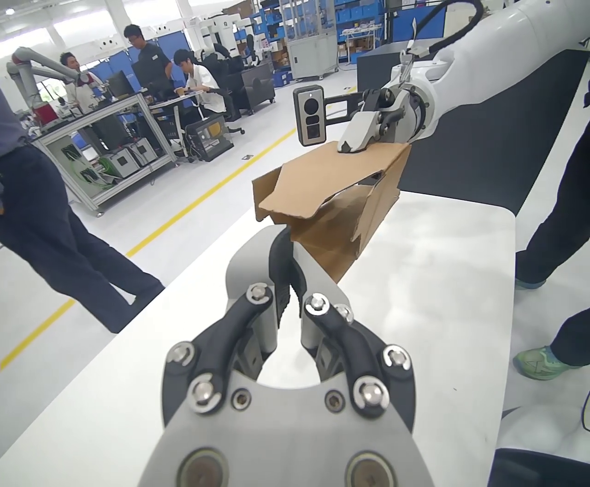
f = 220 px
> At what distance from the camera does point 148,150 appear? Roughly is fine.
~264 centimetres
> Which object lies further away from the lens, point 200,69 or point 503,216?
point 200,69
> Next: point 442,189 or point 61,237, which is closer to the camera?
point 61,237
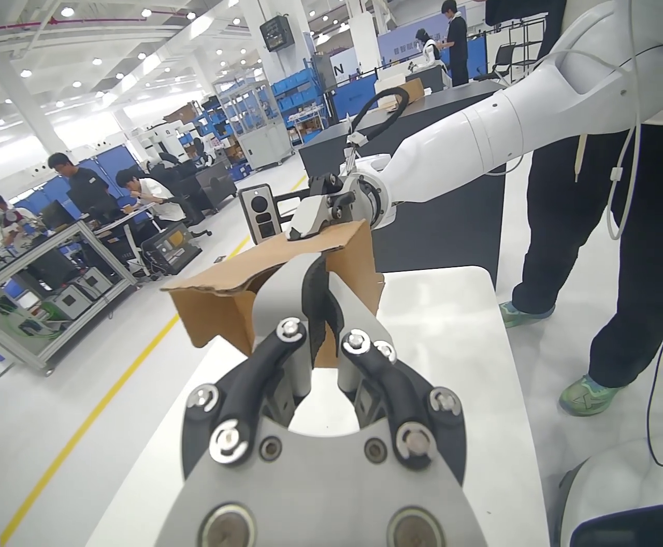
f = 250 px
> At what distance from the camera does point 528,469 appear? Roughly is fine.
~25 centimetres
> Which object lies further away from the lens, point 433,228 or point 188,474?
point 433,228
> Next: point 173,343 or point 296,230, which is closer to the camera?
point 296,230
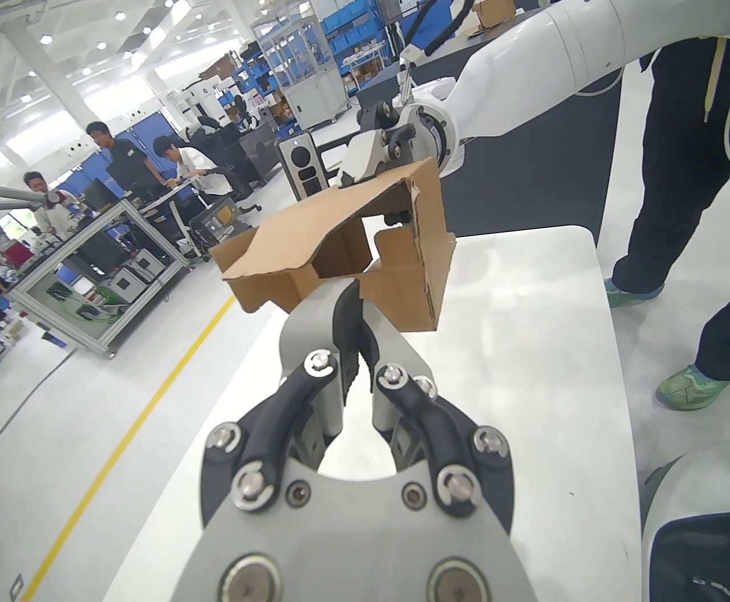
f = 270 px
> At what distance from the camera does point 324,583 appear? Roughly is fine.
~4 centimetres
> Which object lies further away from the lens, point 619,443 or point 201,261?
point 201,261
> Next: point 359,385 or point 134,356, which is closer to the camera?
point 359,385
